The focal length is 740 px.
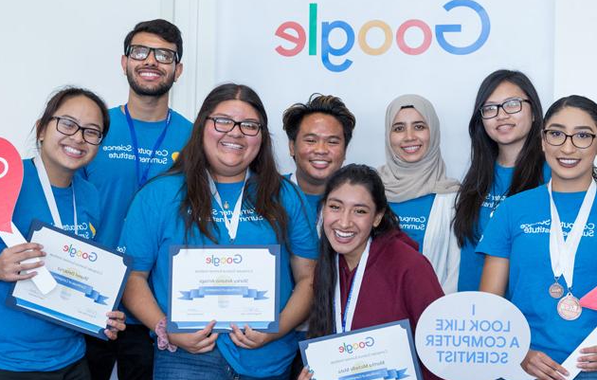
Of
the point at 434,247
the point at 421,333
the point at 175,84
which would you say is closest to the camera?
the point at 421,333

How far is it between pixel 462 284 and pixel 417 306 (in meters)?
0.77

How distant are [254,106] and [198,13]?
179 cm

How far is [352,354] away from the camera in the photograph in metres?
2.40

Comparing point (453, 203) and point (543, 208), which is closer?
point (543, 208)

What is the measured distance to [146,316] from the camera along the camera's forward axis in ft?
8.38

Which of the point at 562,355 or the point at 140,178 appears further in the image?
the point at 140,178

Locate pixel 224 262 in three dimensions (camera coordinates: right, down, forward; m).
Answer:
(-0.25, 0.24, 2.49)

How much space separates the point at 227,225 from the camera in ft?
8.54

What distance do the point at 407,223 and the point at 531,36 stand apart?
1.41 metres

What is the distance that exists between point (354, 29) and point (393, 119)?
949mm

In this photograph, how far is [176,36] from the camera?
136 inches

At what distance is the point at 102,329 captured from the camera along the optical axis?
255cm

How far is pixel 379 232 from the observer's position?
8.74ft

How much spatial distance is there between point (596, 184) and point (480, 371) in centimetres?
79

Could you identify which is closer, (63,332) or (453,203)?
(63,332)

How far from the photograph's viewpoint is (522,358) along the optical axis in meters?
2.28

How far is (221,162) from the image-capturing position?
2648 mm

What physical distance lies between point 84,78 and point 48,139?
1795 millimetres

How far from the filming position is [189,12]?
4301 millimetres

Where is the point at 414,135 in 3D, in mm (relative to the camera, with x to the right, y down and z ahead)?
(531, -251, 3377)

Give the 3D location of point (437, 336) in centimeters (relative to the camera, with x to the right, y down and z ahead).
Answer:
(44, 46, 230)

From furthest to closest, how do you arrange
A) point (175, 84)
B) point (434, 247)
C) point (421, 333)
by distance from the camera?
point (175, 84) > point (434, 247) > point (421, 333)
